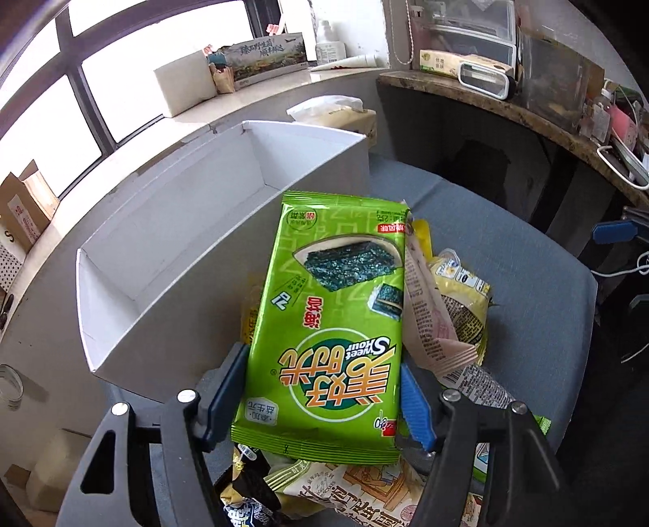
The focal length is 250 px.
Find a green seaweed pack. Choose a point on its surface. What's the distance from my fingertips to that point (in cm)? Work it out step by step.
Where the fingertips would meet: at (319, 346), depth ~ 13.1 cm
Green seaweed pack: at (321, 394), depth ~ 9.7 cm
Ahead = object depth - fingertip depth = 9.7 - 13.1 = -3.4 cm
Right of the fingertips ~ 0.1 cm
Down from the fingertips ~ 1.2 cm
Total distance = sqrt(ahead**2 + right**2 + down**2) = sqrt((-3.4)**2 + 0.1**2 + 1.2**2) = 3.6 cm
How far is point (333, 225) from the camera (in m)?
0.132
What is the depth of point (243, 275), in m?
0.168
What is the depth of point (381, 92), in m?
0.535
